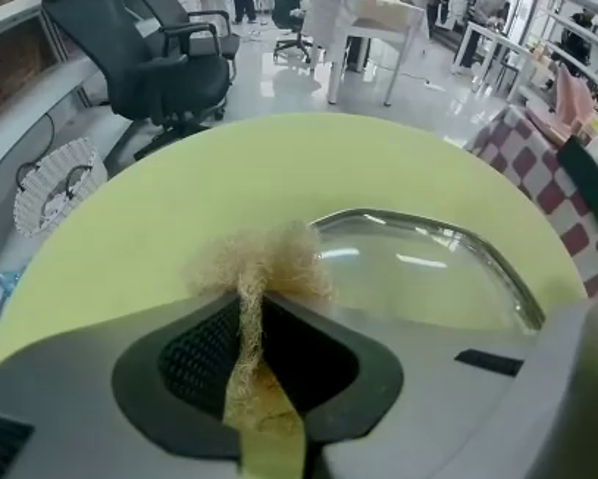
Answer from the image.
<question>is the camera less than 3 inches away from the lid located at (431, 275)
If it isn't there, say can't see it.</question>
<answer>Nope.</answer>
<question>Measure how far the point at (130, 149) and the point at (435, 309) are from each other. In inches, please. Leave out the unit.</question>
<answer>64.9</answer>
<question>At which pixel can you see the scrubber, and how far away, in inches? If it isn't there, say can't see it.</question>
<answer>(254, 263), 4.6 inches</answer>
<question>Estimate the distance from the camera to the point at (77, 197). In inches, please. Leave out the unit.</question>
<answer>19.8</answer>
